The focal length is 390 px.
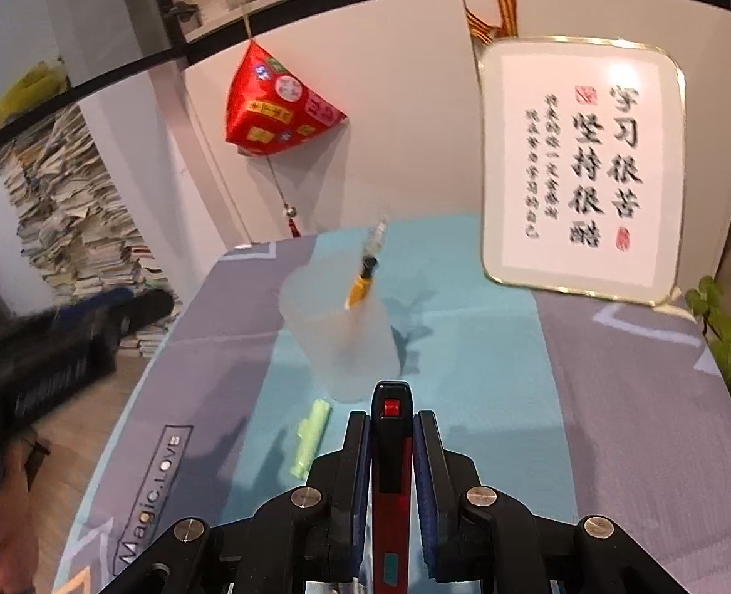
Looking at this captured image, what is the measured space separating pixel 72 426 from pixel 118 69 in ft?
4.48

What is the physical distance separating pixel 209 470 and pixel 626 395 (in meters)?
0.34

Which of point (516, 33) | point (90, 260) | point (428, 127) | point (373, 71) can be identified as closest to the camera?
point (516, 33)

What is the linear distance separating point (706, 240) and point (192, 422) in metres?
0.95

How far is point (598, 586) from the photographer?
0.04 metres

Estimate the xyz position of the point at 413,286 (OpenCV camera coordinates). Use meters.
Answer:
(0.049, -0.011, 0.395)

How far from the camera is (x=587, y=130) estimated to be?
10.87 inches

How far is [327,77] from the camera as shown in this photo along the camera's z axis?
0.57 meters

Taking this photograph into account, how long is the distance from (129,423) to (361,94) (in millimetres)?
583

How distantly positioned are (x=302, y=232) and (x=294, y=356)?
1.576ft

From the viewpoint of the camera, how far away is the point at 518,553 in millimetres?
55

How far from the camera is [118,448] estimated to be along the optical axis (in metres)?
0.32

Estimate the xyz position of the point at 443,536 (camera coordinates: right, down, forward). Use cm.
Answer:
(1.5, 4.9, 6.7)

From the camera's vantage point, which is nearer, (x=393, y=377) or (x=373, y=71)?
(x=393, y=377)

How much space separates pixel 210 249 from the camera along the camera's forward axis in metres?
0.79

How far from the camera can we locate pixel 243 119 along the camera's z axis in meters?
0.49

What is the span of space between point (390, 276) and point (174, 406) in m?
0.27

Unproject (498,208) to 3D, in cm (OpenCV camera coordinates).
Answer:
(12.3, -8.5, 34.2)

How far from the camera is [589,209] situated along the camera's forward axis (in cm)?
29.5

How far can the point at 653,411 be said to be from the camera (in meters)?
0.21

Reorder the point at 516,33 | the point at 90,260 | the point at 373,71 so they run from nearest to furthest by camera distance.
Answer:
the point at 516,33, the point at 373,71, the point at 90,260

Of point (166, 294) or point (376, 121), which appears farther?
point (376, 121)

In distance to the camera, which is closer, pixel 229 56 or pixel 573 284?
pixel 573 284
